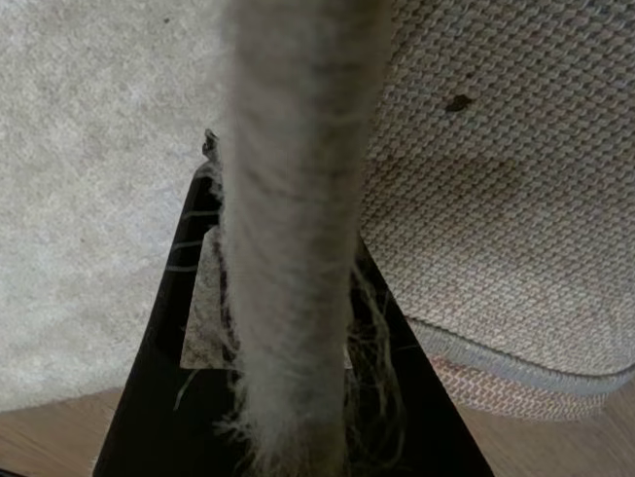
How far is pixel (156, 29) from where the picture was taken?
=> 25.6 cm
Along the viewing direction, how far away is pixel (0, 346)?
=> 47.1 cm
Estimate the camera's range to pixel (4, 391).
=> 53.6 cm
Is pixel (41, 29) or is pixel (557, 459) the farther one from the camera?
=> Pixel (557, 459)
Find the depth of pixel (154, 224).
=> 35.2 cm
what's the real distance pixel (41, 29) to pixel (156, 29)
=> 5.2 cm
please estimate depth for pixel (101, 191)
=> 33.3 cm
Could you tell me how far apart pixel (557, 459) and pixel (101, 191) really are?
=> 43.7 cm
